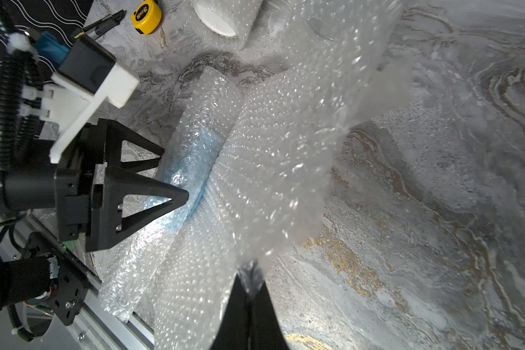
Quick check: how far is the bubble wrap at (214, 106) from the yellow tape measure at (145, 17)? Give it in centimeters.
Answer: roughly 26.4cm
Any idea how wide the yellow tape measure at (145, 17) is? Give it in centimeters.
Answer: roughly 5.9cm
